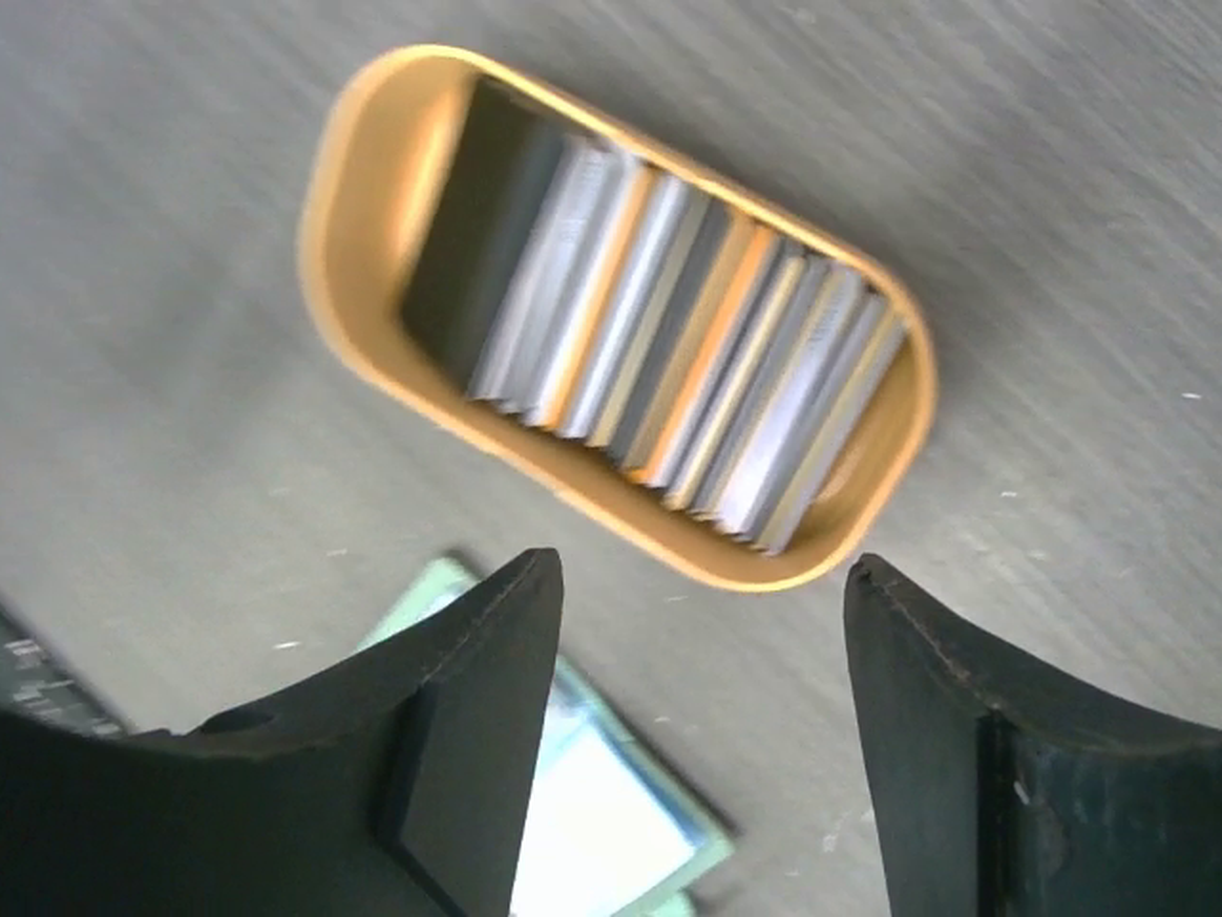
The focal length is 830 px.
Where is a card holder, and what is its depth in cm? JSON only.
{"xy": [405, 109], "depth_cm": 24.6}
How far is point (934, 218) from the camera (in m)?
0.24
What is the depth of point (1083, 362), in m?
0.24
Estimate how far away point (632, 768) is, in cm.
31.2
